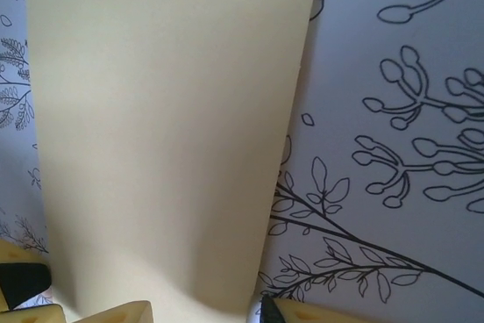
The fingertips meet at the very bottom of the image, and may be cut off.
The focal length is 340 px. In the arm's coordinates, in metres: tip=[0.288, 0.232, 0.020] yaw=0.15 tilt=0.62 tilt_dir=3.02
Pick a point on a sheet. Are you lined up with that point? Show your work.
Sheet: at (160, 132)
Going straight down, the gripper lands at: (226, 298)
Offset right in the image ≈ -0.021 m
Offset up in the image ≈ 0.048 m
Image right, in the arm's axes = (cos(yaw), sin(yaw)) = (cos(0.15), sin(0.15)) = (0.989, 0.149)
Image up, in the arm's axes = (-sin(yaw), cos(yaw)) = (-0.149, 0.989)
Move = offset right · image right + offset up · image up = -0.021 · (0.989, 0.149) + 0.048 · (-0.149, 0.989) = (-0.028, 0.044) m
Target = tip + move = (0.288, 0.232) + (-0.028, 0.044) = (0.260, 0.276) m
Length of the move = √((-0.028)² + 0.044²) = 0.052 m
Lined up (within 0.02 m)? 0.052 ≥ 0.02, so no
